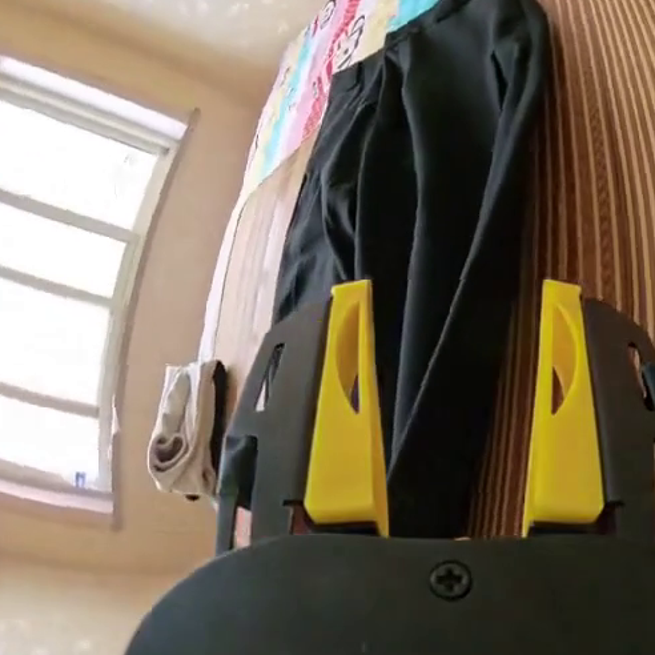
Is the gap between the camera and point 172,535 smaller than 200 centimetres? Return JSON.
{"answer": true}
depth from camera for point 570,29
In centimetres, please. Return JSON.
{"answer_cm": 18.9}
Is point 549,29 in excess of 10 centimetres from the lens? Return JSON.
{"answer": true}
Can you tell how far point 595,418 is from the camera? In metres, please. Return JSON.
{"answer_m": 0.061}
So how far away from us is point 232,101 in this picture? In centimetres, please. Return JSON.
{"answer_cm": 146.9}
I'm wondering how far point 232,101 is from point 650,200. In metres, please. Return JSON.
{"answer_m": 1.727}
